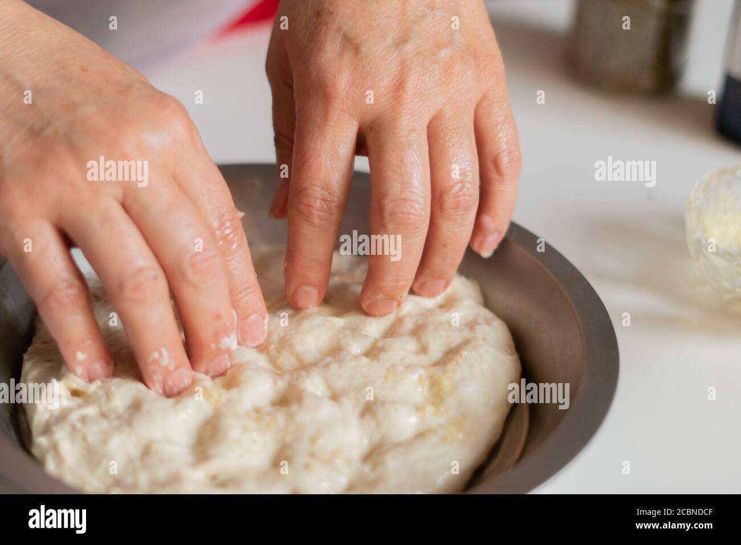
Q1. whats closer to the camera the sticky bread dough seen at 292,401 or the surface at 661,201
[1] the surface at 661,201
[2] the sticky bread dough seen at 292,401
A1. 2

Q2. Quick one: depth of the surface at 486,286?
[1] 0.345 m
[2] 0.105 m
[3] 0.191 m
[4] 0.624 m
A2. 4

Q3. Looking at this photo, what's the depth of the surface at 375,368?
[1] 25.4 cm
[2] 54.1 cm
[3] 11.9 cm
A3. 2

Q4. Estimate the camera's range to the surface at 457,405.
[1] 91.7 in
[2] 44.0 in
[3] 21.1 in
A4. 3

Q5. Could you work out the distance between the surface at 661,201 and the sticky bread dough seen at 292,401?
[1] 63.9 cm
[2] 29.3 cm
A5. 2

